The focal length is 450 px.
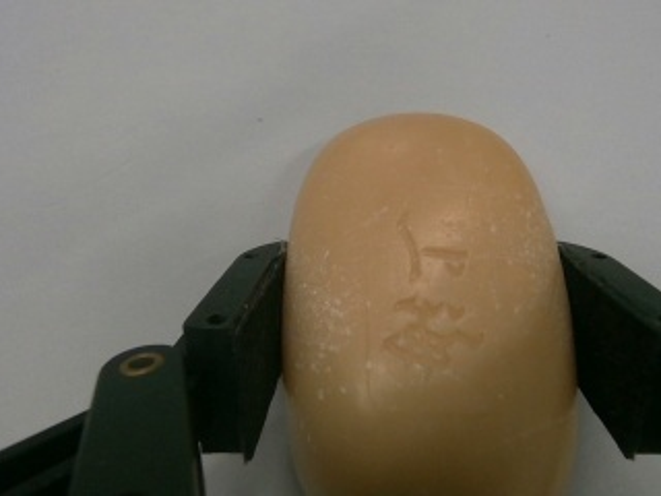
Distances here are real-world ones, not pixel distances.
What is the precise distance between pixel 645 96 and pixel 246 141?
0.372 feet

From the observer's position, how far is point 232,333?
0.07 meters

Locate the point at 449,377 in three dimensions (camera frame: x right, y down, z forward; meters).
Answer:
(0.018, 0.020, 0.066)

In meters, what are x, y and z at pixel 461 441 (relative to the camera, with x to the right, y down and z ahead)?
(0.020, 0.029, 0.065)

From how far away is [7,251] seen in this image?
0.12m

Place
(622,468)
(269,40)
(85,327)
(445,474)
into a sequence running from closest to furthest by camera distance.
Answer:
(445,474) → (622,468) → (85,327) → (269,40)

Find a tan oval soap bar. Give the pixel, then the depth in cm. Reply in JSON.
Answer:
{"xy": [430, 311], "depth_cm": 7.0}

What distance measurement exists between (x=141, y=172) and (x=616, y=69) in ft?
0.45

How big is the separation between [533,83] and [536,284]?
77 mm

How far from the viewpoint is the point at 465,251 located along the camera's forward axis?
2.89 inches

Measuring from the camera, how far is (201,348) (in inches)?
2.67

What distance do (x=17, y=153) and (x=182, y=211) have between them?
52 millimetres

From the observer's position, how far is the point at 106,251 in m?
0.12

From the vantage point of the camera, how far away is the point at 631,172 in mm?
111

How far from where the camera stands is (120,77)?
138 millimetres

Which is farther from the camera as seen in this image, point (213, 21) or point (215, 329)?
point (213, 21)

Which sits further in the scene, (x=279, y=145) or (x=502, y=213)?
(x=279, y=145)

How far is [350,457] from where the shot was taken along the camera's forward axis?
6.7 cm
